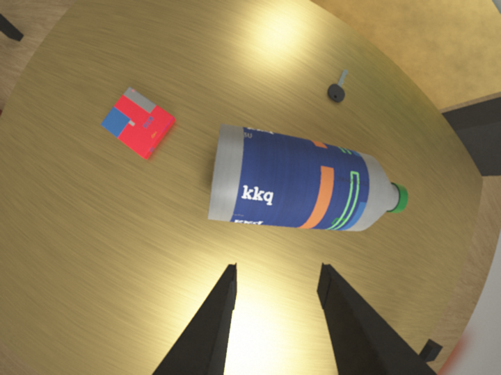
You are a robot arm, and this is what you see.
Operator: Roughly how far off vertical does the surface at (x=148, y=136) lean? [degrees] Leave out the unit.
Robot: 90
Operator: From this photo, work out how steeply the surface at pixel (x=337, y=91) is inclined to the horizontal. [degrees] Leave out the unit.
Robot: 0
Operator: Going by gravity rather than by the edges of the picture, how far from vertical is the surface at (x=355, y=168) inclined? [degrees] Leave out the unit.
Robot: 66
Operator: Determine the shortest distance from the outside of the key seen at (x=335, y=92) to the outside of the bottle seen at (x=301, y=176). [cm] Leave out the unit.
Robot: 6.7
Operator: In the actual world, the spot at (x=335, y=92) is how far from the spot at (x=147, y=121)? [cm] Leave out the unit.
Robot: 19.1
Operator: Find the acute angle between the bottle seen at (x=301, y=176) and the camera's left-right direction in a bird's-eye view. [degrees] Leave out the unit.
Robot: 7
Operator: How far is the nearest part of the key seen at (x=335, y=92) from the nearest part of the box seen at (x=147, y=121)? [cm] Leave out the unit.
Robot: 15.8
